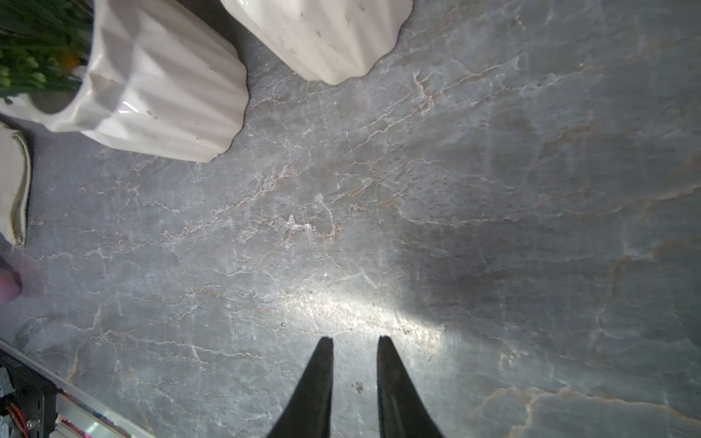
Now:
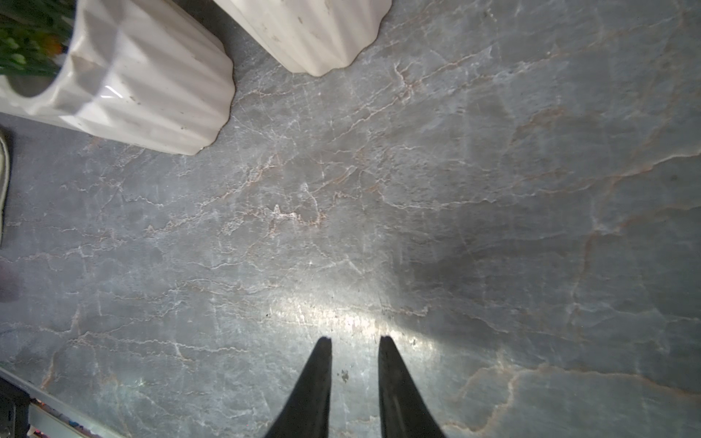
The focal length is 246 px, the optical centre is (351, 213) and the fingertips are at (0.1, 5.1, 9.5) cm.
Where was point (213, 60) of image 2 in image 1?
[227, 68]
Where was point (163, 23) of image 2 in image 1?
[177, 35]
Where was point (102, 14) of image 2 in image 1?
[119, 31]
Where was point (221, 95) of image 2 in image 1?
[235, 103]
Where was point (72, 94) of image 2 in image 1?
[91, 111]
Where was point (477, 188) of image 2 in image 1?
[499, 206]
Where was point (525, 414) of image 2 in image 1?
[543, 436]
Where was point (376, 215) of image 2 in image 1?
[393, 230]
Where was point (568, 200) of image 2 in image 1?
[597, 222]
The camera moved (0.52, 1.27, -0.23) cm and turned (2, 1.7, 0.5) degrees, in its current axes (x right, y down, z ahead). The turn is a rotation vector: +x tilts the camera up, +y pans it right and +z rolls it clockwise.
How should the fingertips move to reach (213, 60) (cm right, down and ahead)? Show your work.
In image 1: (227, 68)
Lens distortion: small
Corrected for the turn = (227, 68) rotated by (-2, -1.7, -0.5) degrees = (219, 78)
Disparity in y = 78 − 60 = 18 px
Pixels from centre = 78 − 213 = -135 px
Depth = (focal length × move down − pixels from centre × move ahead) / disparity = (246 × 1.27 − (-135) × (-0.23)) / 18 = (312.42 − 31.05) / 18 = 281.37 / 18 = 15.6 cm
Right of the camera ≈ -8.8 cm
Down from the camera ≈ -9.0 cm
Offset = (right, down, depth) − fingertips = (-8.8, -9.0, 15.6) − (0.1, 5.1, 9.5) = (-8.9, -14.1, 6.1) cm
Would the fingertips close on that exact spot? no
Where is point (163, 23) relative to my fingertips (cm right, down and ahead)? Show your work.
In image 1: (177, 35)
Lens distortion: small, but non-square pixels can throw off triangulation
Depth ≈ 13.1 cm
Right of the camera ≈ -10.1 cm
Down from the camera ≈ -9.4 cm
Offset = (right, down, depth) − fingertips = (-10.1, -9.4, 13.1) − (0.1, 5.1, 9.5) = (-10.2, -14.5, 3.6) cm
Would the fingertips close on that exact spot? no
